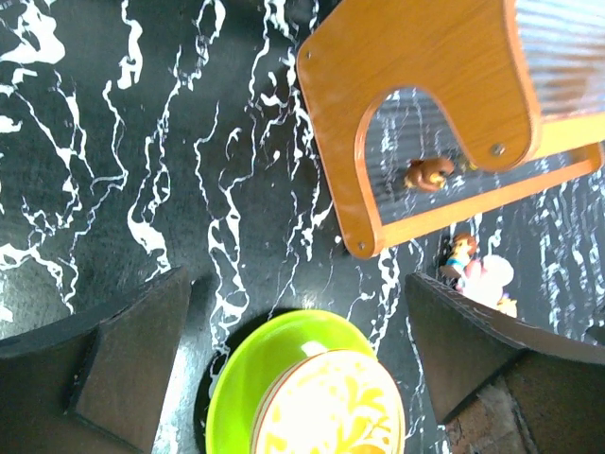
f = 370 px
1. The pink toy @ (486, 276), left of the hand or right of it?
Right
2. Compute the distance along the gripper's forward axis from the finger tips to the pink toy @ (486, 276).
~129 millimetres
